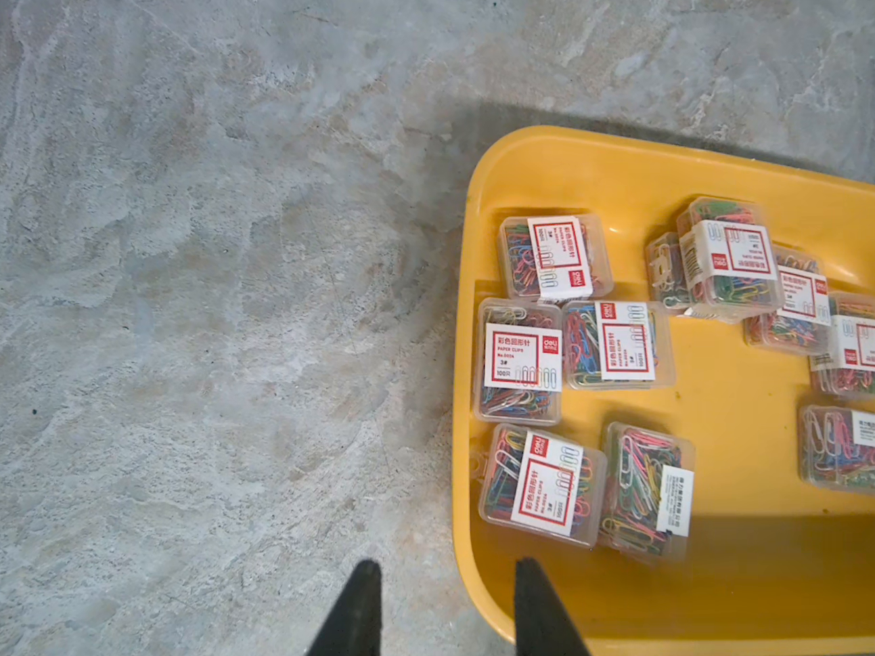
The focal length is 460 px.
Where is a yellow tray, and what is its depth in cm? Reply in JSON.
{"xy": [809, 570], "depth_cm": 30.8}
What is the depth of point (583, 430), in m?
0.299
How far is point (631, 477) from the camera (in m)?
0.279
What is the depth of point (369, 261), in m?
0.291
